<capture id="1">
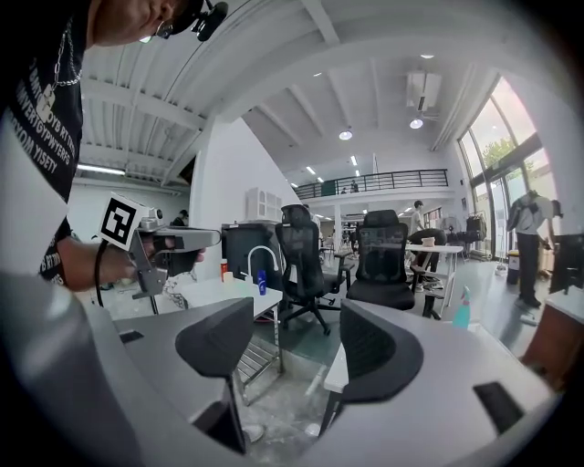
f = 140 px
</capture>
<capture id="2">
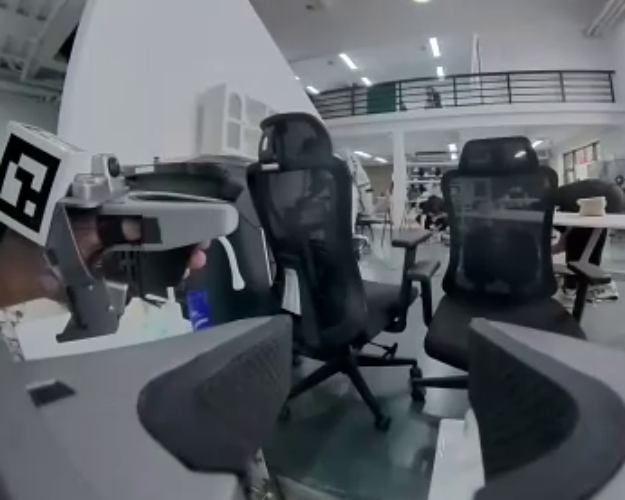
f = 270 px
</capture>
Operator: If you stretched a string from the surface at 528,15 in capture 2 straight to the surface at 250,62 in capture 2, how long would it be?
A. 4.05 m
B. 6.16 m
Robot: B. 6.16 m
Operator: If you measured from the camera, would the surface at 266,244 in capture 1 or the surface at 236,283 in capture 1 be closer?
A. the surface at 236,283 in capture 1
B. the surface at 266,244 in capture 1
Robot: A. the surface at 236,283 in capture 1
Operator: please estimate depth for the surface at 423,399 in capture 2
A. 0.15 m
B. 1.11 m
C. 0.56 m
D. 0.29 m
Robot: B. 1.11 m
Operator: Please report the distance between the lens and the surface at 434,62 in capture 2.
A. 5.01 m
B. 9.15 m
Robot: A. 5.01 m
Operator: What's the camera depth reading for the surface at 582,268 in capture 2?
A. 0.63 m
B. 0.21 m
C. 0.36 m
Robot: A. 0.63 m
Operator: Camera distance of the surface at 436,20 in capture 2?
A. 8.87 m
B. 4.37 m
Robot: B. 4.37 m
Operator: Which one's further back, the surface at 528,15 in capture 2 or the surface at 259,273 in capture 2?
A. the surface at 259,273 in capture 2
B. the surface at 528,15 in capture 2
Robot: B. the surface at 528,15 in capture 2
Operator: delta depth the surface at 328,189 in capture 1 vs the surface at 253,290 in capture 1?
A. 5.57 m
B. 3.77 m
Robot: A. 5.57 m
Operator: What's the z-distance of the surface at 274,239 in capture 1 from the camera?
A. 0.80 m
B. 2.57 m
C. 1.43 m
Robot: C. 1.43 m
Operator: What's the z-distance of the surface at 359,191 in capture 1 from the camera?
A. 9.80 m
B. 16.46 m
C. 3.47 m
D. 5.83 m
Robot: D. 5.83 m
